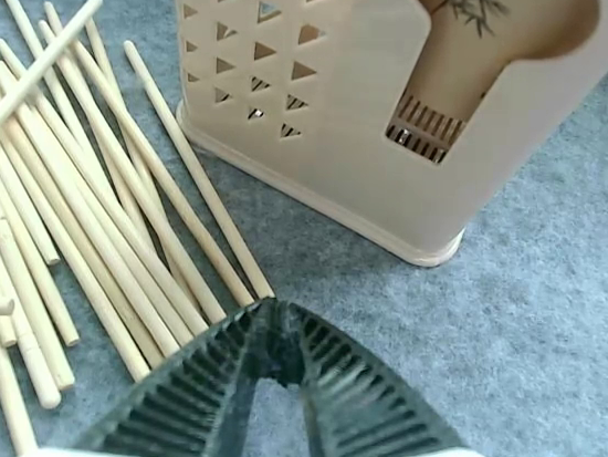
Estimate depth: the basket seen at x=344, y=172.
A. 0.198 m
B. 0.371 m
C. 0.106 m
A
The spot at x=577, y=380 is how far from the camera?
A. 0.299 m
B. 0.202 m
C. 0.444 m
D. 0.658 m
B
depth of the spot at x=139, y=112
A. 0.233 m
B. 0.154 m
A
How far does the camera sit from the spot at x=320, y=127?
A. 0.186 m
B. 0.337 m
A
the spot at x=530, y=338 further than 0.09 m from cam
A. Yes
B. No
A
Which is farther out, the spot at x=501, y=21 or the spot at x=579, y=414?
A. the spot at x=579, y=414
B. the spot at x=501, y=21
A
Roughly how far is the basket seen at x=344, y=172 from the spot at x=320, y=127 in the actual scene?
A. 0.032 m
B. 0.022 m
B
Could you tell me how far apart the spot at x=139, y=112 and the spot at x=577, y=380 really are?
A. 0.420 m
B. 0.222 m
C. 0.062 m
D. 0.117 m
B
